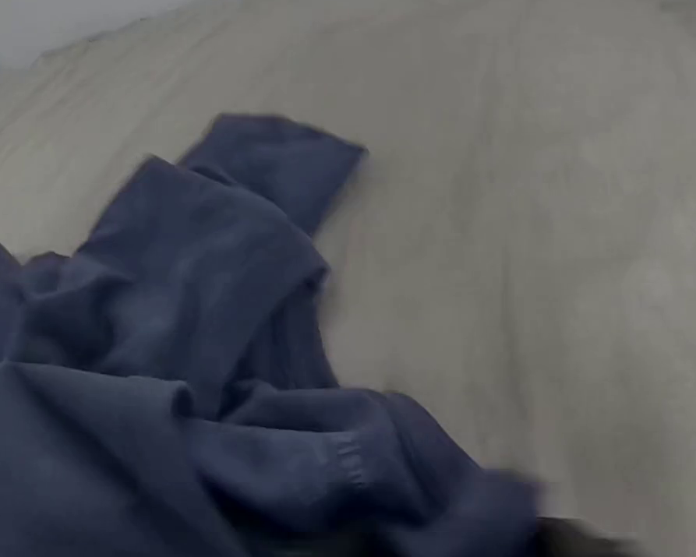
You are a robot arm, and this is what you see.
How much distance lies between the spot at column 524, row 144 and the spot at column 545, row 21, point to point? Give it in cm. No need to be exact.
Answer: About 22 cm apart.
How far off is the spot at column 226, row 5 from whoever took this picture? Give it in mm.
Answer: Estimated at 611 mm.
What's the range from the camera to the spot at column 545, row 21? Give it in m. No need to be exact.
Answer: Somewhere near 0.32 m.
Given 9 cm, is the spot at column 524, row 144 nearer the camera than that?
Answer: No.
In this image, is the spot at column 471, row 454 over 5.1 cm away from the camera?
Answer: Yes.
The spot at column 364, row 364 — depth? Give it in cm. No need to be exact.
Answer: About 14 cm from the camera.
